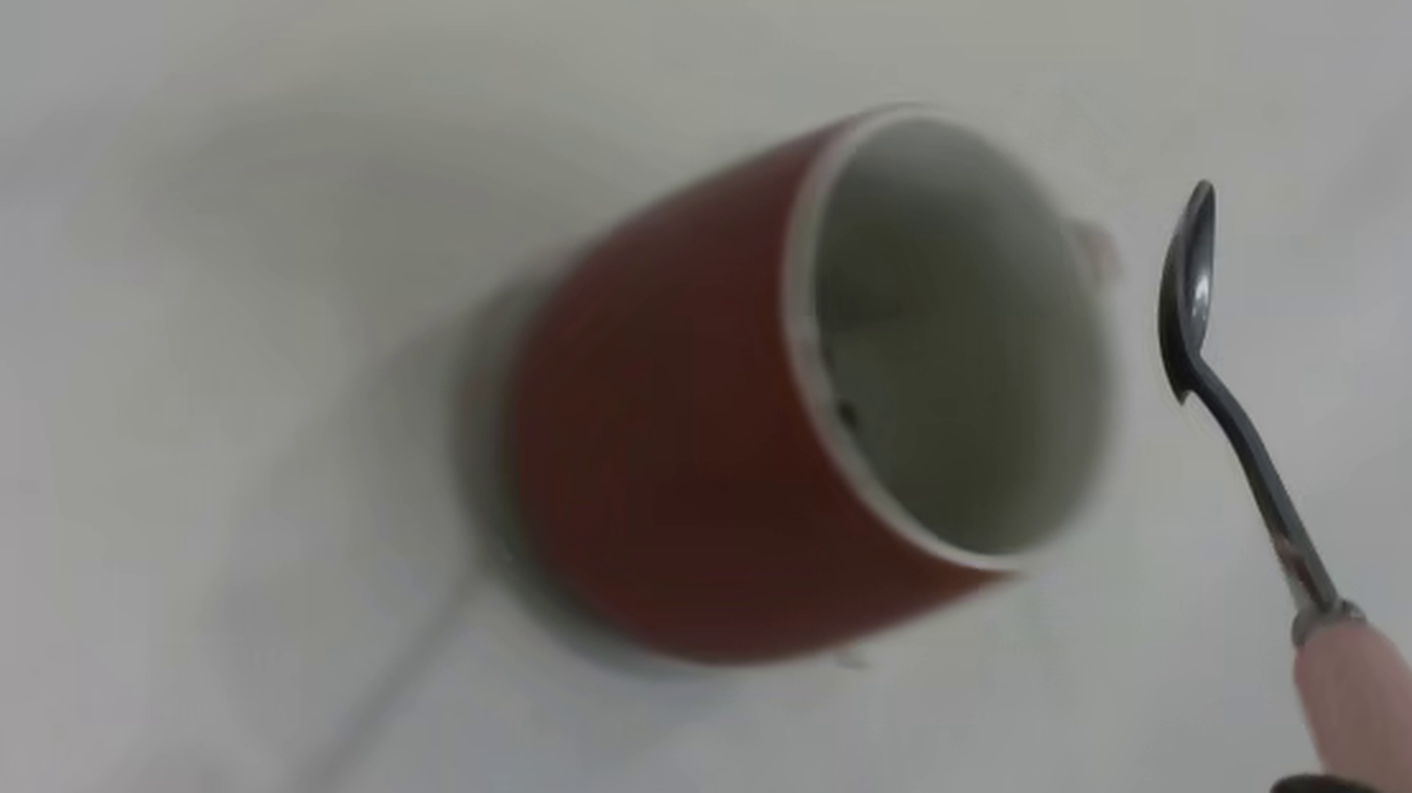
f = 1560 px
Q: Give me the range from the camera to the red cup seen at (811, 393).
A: Looks like 23.1 centimeters.
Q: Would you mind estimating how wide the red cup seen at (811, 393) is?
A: Something like 11.4 centimeters.
